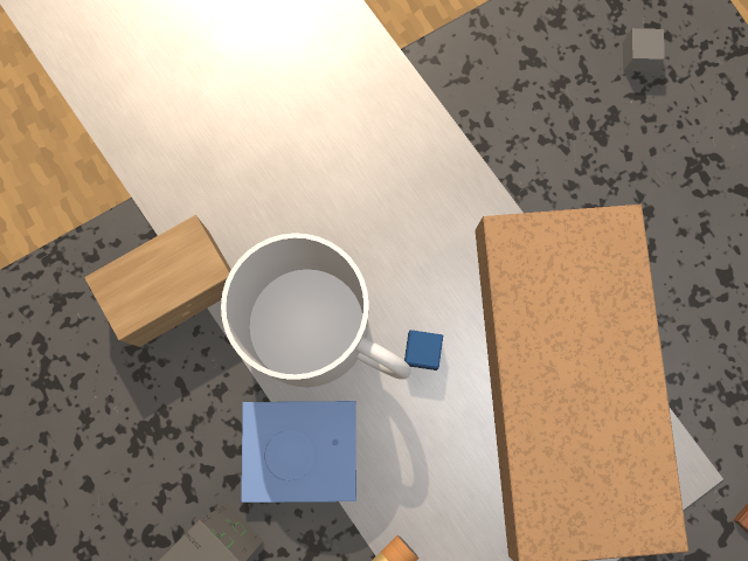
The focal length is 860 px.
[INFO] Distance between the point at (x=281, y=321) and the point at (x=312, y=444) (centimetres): 9 cm
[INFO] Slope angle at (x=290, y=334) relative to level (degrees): 0°
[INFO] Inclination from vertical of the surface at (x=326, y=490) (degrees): 90°
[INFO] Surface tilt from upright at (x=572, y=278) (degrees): 90°
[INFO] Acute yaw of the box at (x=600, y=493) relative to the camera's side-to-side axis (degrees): 85°
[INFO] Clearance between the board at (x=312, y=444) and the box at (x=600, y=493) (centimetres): 10 cm
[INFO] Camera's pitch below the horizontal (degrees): 81°
